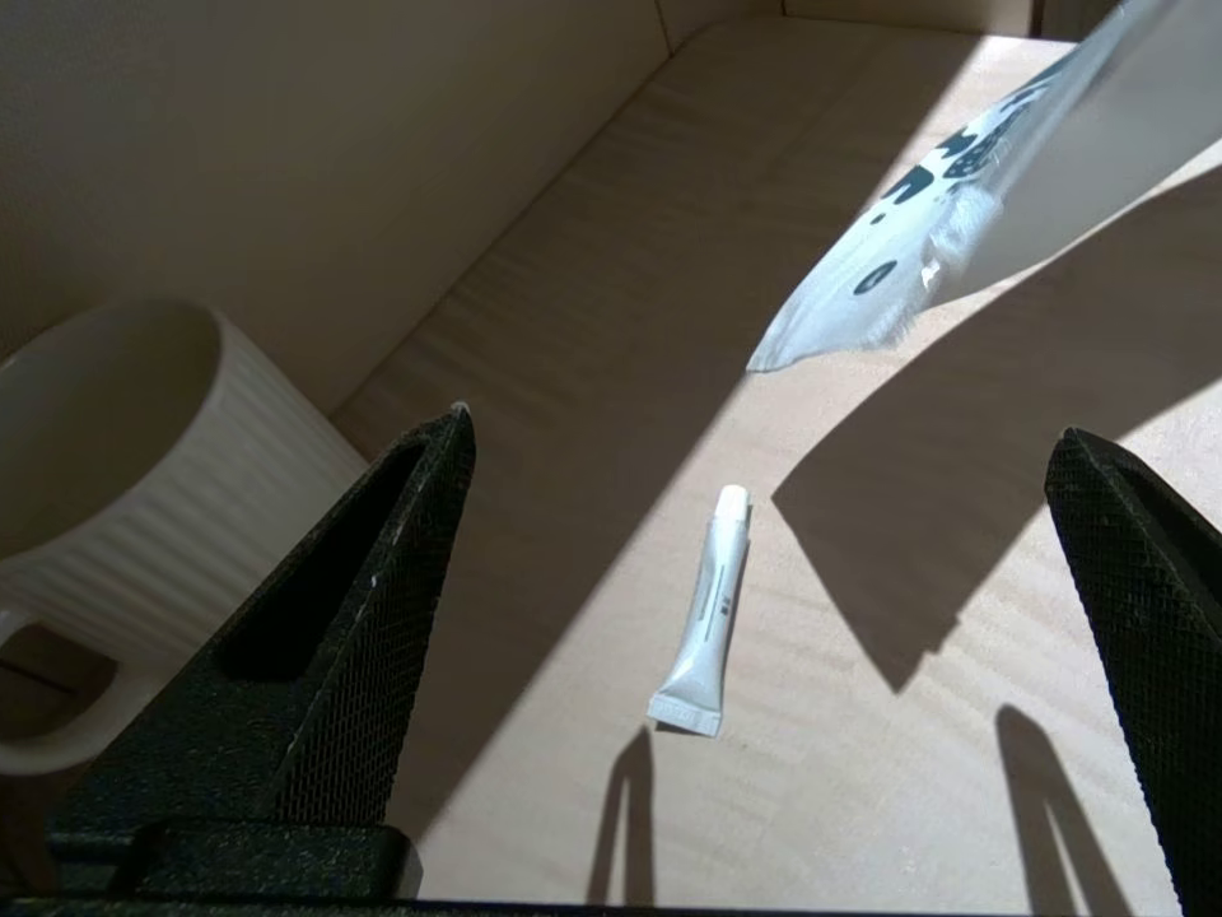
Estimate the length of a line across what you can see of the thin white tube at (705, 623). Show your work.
True span ≈ 7.9 cm
Endpoints: (681, 731), (737, 485)
Span in the image = sqrt((737 - 681)^2 + (731 - 485)^2) = 252 px
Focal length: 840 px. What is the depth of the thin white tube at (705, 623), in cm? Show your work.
Distance from the camera = focal length * true span / span in the image = 840 * 7.9 / 252 = 26.3 cm
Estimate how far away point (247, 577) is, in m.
0.22
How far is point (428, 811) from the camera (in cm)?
22.8
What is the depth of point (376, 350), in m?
0.34
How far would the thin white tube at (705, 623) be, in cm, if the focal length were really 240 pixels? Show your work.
Distance from the camera = focal length * true span / span in the image = 240 * 7.9 / 252 = 7.5 cm
